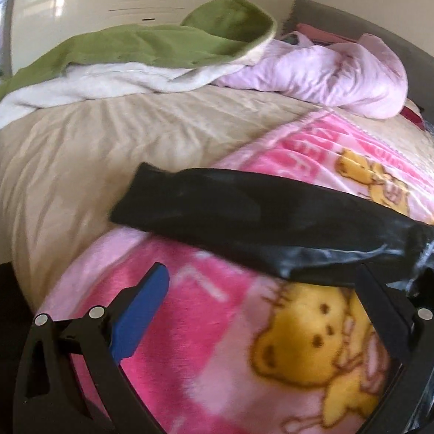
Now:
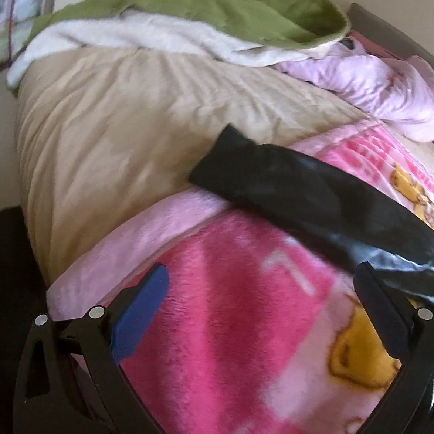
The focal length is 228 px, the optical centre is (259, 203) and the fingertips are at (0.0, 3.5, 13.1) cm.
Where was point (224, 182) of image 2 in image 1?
[136, 216]
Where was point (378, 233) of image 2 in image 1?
[305, 230]
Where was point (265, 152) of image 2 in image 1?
[175, 180]
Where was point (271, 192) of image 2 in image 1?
[178, 216]
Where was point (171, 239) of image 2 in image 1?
[106, 268]
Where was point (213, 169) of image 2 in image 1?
[128, 207]
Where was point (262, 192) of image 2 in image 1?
[169, 218]
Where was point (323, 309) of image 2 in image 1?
[238, 313]
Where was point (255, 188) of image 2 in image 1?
[162, 216]
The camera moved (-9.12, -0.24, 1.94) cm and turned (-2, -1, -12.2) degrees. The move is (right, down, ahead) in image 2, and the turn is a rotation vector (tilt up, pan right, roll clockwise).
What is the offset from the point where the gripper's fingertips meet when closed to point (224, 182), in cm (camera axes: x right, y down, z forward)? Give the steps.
In image 1: (136, 216)
Lens distortion: too large to triangulate
Estimated depth: about 19.3 cm
Right of the camera = (x - centre x) * depth / focal length = (224 - 259) * 19.3 / 228 = -3.0 cm
Down from the camera = (y - centre y) * depth / focal length = (182 - 203) * 19.3 / 228 = -1.8 cm
From the fingertips = (right, down, depth) - fingertips = (-3.0, -1.8, 19.3) - (0.0, 3.5, 13.1) = (-3.0, -5.3, 6.2) cm
Would closing now pinch that exact spot? no
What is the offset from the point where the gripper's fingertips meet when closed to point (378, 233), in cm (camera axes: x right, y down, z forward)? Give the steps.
In image 1: (305, 230)
Lens distortion: too large to triangulate
Estimated depth: about 24.8 cm
Right of the camera: about 14.4 cm
Down from the camera: about 3.7 cm
From the fingertips = (right, down, depth) - fingertips = (14.4, 3.7, 24.8) - (0.0, 3.5, 13.1) = (14.4, 0.2, 11.7) cm
Would closing now pinch that exact spot? no
